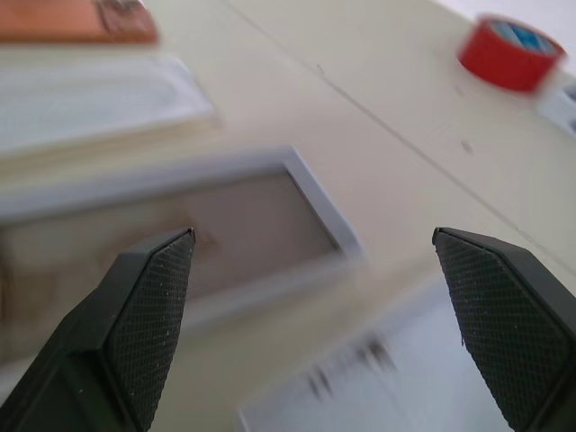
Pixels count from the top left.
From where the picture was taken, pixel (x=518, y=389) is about seven centimetres away.
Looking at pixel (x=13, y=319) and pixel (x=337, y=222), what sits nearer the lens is pixel (x=13, y=319).
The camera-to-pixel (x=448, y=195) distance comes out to twenty-seven centimetres.
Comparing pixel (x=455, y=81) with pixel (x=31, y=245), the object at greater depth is pixel (x=455, y=81).
